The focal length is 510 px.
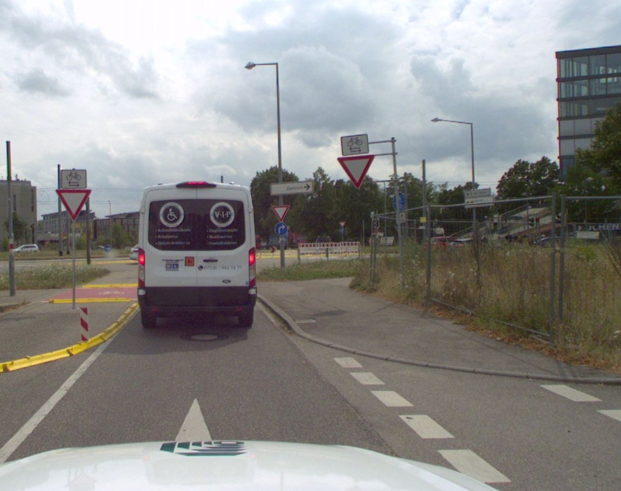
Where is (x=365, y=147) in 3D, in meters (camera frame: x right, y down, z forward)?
(1.11, -2.20, 12.25)

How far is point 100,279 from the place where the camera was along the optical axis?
20.1 metres

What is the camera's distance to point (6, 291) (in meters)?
15.1

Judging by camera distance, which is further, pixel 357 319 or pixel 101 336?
pixel 357 319

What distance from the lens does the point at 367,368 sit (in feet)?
20.8

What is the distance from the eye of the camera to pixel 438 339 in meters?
7.92

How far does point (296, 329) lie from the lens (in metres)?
8.77

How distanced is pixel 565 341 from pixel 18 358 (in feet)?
22.1

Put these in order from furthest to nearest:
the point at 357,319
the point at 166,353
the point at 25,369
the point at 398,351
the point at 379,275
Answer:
the point at 379,275 > the point at 357,319 > the point at 398,351 > the point at 166,353 > the point at 25,369

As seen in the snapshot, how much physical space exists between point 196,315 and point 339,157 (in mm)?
5245

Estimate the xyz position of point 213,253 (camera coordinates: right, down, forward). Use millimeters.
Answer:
(-1567, 125, 7952)

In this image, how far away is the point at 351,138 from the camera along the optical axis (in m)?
12.2

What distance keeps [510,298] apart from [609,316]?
119 centimetres

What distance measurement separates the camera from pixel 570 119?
87.8 m

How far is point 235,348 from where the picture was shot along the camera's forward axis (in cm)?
719

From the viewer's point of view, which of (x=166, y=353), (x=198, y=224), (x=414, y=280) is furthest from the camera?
(x=414, y=280)

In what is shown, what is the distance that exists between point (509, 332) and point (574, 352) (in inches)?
40.7

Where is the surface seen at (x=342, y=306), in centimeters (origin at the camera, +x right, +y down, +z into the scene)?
(55, 124, 1102)

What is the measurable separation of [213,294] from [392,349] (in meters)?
2.71

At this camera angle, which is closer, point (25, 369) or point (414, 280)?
point (25, 369)

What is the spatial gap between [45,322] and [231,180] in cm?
458

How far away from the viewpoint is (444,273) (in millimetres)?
10133

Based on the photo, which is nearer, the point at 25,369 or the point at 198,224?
the point at 25,369
